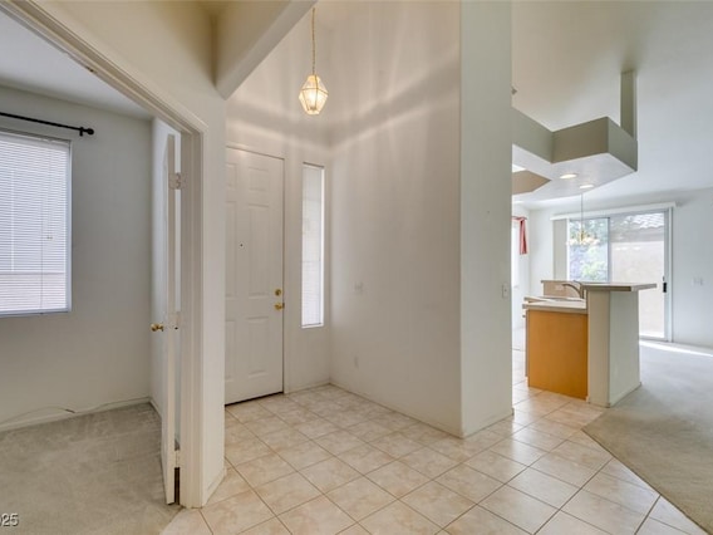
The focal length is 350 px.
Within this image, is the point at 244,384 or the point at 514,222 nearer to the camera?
the point at 244,384

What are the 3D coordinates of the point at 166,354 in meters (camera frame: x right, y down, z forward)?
(-1.05, 0.48, 1.92)

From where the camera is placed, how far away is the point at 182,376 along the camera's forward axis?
6.15 feet

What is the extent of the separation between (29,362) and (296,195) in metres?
2.72

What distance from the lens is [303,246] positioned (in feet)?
12.5

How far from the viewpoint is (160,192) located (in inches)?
121

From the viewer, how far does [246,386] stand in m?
3.35

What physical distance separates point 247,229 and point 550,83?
3.34 m

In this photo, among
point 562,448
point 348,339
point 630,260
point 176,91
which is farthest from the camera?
point 630,260

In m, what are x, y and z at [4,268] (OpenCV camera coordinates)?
(-2.86, 0.01, 2.78)

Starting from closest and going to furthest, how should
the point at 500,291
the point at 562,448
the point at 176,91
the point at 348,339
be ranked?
the point at 176,91
the point at 562,448
the point at 500,291
the point at 348,339

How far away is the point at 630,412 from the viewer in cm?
318

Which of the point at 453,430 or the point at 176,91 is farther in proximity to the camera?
the point at 453,430

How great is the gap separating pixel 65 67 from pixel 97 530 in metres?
3.06

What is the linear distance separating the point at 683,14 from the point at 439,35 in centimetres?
174

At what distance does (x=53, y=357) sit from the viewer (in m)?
2.96

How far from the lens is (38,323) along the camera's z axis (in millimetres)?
2896

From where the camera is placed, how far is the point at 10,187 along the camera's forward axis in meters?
2.82

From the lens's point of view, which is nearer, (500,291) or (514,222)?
(500,291)

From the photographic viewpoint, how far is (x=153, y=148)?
3350 millimetres

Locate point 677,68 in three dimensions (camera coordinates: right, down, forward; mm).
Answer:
(2901, -1802, 3244)

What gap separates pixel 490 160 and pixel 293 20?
6.34 ft

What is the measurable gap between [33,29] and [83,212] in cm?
250
